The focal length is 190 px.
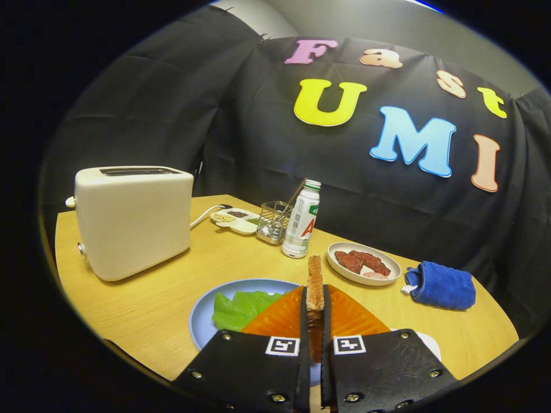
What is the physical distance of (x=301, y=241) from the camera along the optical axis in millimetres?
419

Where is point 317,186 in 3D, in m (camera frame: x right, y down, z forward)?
(0.092, -0.051, 0.406)

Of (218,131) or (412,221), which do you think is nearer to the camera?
(412,221)

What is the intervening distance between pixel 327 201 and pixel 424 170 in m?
0.439

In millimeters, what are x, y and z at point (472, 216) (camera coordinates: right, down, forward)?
(810, 38, 461)

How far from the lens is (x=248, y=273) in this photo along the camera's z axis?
332mm

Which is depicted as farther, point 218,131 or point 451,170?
point 218,131

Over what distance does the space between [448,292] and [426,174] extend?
55.3cm

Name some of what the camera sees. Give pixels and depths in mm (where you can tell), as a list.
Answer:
- white bottle (301,221): 406 mm
- folded blue cloth (441,285): 245 mm
- wire holder (274,222)
- blue plate (202,320): 181 mm
- cream toaster (133,221)
- leafy greens (240,308): 202 mm

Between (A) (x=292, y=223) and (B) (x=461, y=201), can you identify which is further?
(B) (x=461, y=201)

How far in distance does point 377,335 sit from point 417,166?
30.56 inches

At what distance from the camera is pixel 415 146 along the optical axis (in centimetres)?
57.5

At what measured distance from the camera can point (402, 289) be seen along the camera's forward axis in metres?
0.312

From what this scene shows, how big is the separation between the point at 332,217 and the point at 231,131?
0.736 m

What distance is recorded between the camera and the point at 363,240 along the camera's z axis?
27.51 inches

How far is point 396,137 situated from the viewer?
60.7 cm

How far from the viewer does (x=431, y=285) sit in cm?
25.5

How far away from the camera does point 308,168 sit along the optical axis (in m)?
0.777
